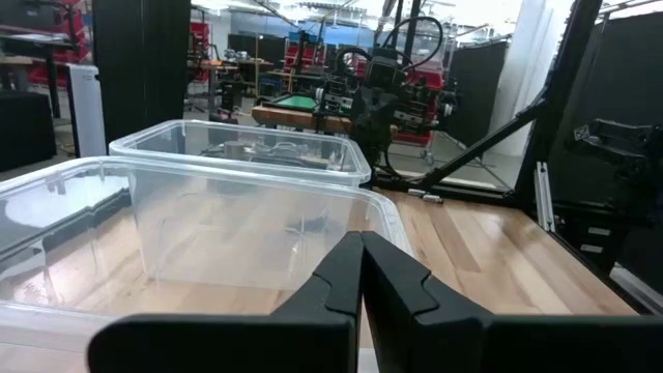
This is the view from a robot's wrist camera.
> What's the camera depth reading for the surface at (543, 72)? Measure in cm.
about 402 cm
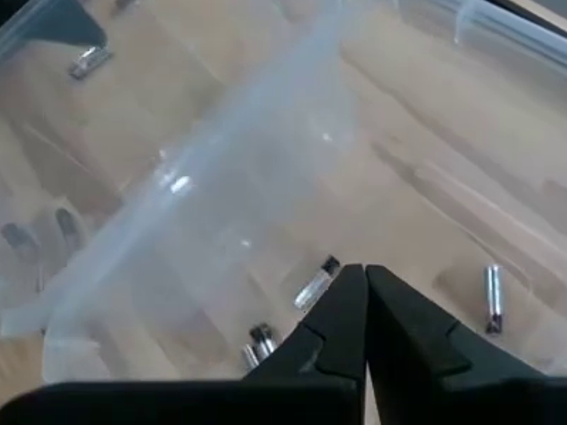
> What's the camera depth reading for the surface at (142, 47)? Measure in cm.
about 49 cm
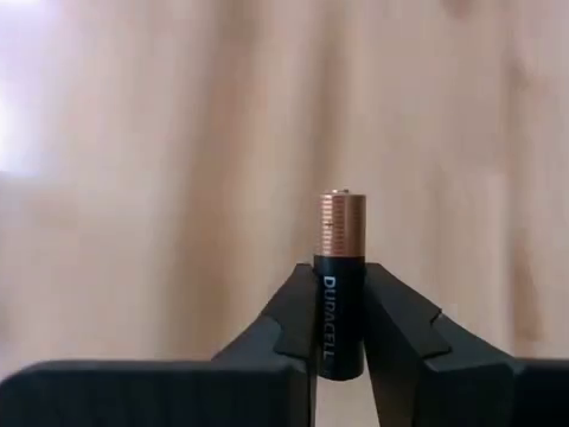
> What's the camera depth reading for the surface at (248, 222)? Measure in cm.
about 20 cm
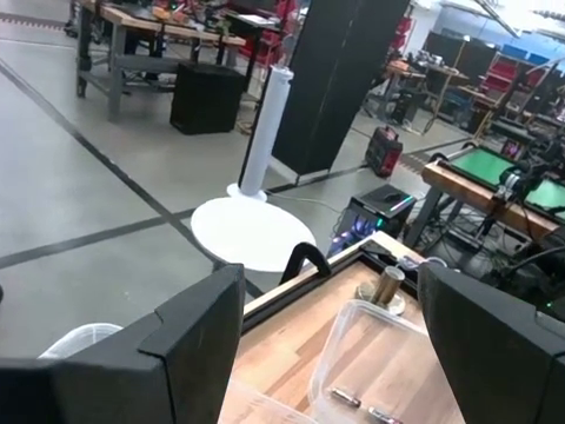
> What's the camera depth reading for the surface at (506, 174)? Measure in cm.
about 159 cm
